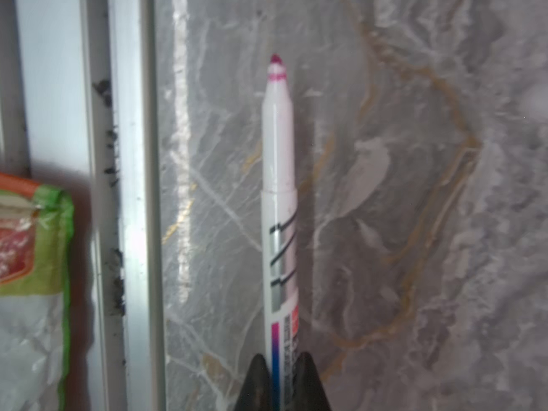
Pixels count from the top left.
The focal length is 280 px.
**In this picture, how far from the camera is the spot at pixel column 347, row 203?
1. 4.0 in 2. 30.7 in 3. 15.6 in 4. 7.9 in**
1

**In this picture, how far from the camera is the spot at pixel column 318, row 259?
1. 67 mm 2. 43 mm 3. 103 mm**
3

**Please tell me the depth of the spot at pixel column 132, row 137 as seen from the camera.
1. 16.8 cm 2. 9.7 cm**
2

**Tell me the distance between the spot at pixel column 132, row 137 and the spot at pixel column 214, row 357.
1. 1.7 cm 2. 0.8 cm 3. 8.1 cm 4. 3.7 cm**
3

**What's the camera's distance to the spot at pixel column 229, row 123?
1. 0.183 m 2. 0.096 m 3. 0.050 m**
2

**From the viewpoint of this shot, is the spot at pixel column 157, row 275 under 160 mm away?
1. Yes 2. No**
1

